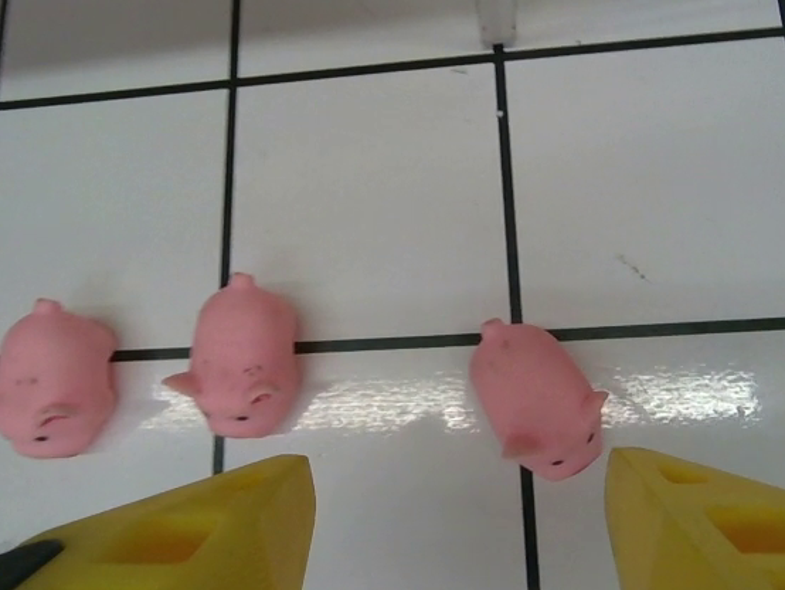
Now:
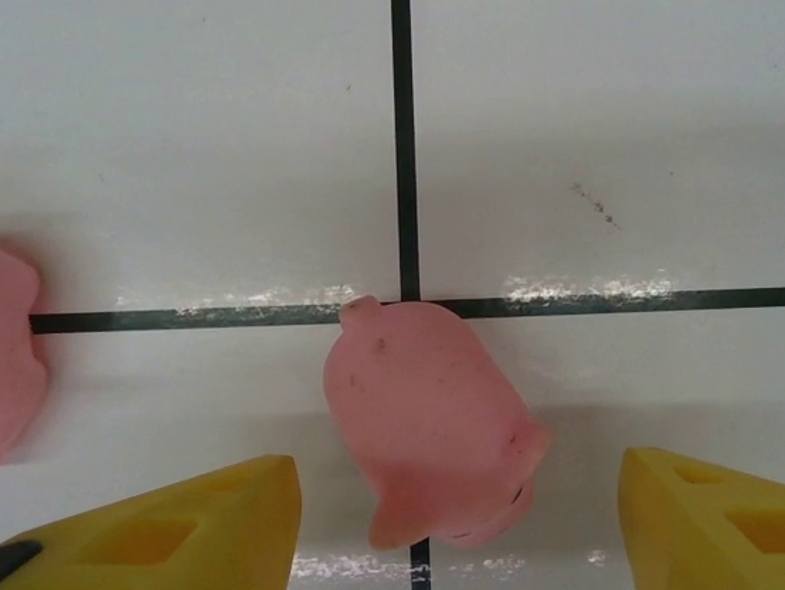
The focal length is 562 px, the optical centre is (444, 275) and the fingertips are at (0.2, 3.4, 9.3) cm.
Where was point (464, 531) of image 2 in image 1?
[559, 458]
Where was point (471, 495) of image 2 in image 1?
[561, 432]
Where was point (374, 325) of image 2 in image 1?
[501, 333]
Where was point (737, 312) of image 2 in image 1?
[735, 335]
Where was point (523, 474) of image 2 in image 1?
[592, 420]
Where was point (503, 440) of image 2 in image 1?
[578, 403]
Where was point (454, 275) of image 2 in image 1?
[546, 316]
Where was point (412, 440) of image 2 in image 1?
[526, 398]
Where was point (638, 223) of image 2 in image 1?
[662, 279]
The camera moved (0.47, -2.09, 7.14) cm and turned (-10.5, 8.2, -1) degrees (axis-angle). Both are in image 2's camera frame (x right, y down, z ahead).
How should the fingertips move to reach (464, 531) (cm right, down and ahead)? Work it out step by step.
Same point in image 1: (559, 458)
Lens distortion: small
Without the rotation = (559, 458) rotated by (10.5, -8.2, 1) degrees = (472, 348)
Shift in y = 348 - 531 = -183 px
Pixels from centre = 348 - 275 = 73 px
Depth = (focal length * move down - pixels from centre * move ahead) / shift = (562 * (-2.09) - 73 * 7.14) / (-183) = (-1174.58 - 521.22) / (-183) = -1695.8 / (-183) = 9.3 cm
Right of the camera = (x - centre x) * depth / focal length = (464 - 444) * 9.3 / 562 = 0.3 cm
Down from the camera = (y - centre y) * depth / focal length = (531 - 275) * 9.3 / 562 = 4.2 cm
Offset = (right, down, depth) - fingertips = (0.3, 4.2, 9.3) - (0.2, 3.4, 9.3) = (0.1, 0.8, 0.0) cm
Would the fingertips close on that exact spot? yes
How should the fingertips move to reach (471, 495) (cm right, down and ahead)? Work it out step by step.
Same point in image 1: (561, 432)
Lens distortion: small
Without the rotation = (561, 432) rotated by (10.5, -8.2, 1) degrees = (475, 324)
Shift in y = 324 - 495 = -171 px
Pixels from centre = 324 - 275 = 49 px
Depth = (focal length * move down - pixels from centre * move ahead) / shift = (562 * (-2.09) - 49 * 7.14) / (-171) = (-1174.58 - 349.86) / (-171) = -1524.44 / (-171) = 8.9 cm
Right of the camera = (x - centre x) * depth / focal length = (471 - 444) * 8.9 / 562 = 0.4 cm
Down from the camera = (y - centre y) * depth / focal length = (495 - 275) * 8.9 / 562 = 3.5 cm
Offset = (right, down, depth) - fingertips = (0.4, 3.5, 8.9) - (0.2, 3.4, 9.3) = (0.2, 0.1, -0.4) cm
Would the fingertips close on that exact spot? yes
